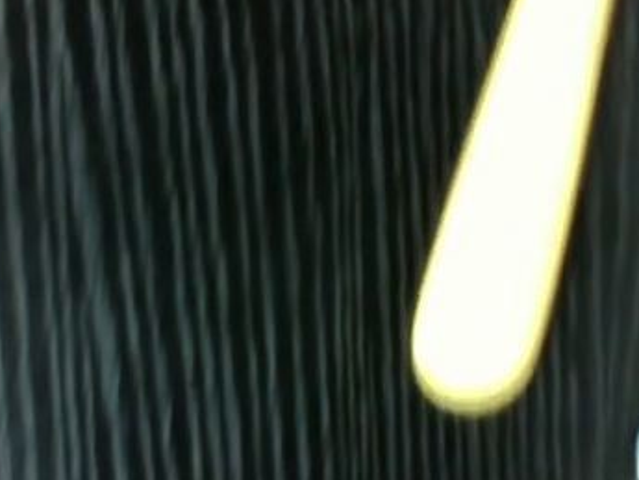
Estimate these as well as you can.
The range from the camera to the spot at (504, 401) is 0.212 m.
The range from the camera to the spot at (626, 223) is 0.213 m.
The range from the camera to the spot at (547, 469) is 0.216 m.
